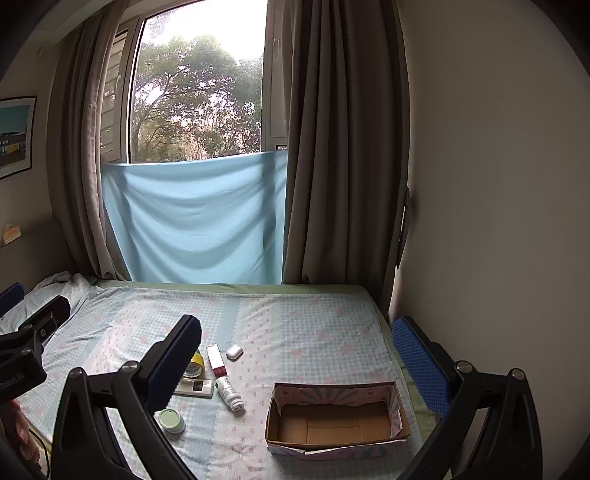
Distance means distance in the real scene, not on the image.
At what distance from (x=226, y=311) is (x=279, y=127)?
3.005 ft

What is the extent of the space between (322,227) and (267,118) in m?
0.631

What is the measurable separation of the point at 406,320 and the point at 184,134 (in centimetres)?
135.9

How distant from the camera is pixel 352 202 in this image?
101.2 centimetres

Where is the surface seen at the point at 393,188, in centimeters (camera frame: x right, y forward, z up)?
(44.5, 94.7, 23.8)

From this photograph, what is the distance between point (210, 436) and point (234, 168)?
3.784 feet

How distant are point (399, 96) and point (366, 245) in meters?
0.747

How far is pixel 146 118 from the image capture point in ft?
3.354

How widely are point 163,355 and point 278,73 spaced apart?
127.9 cm

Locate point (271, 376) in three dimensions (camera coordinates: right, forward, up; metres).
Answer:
(-0.073, 0.608, -0.418)

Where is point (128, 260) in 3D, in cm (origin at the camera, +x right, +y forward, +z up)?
(-114.9, 126.1, -12.7)

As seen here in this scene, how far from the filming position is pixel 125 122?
981 mm

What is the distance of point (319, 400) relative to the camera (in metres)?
0.496

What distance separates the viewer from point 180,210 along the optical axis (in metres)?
1.180

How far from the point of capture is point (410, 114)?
836 mm

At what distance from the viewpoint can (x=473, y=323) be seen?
507mm

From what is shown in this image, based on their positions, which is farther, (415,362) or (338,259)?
(338,259)

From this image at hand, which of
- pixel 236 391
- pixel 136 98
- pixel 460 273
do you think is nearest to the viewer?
pixel 236 391

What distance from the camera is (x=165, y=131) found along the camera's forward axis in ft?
3.499

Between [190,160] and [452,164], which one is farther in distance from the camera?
[190,160]

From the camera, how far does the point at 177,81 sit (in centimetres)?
96.9

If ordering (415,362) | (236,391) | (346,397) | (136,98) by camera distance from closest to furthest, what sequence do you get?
(415,362) < (346,397) < (236,391) < (136,98)

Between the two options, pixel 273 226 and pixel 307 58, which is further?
pixel 273 226
